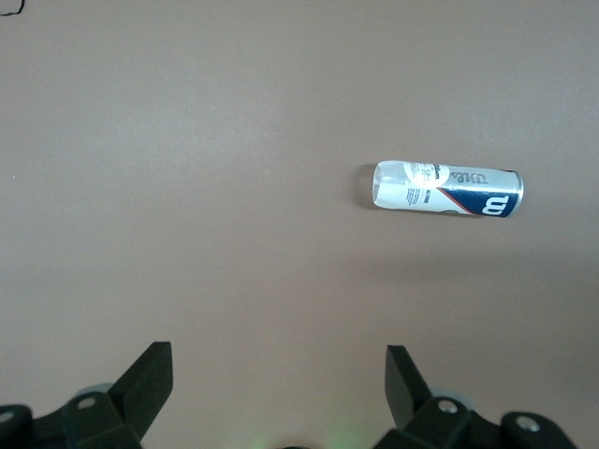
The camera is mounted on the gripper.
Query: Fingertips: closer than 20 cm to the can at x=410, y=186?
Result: no
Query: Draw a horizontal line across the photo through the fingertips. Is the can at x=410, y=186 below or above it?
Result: above
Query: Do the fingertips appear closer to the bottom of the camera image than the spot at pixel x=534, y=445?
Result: no
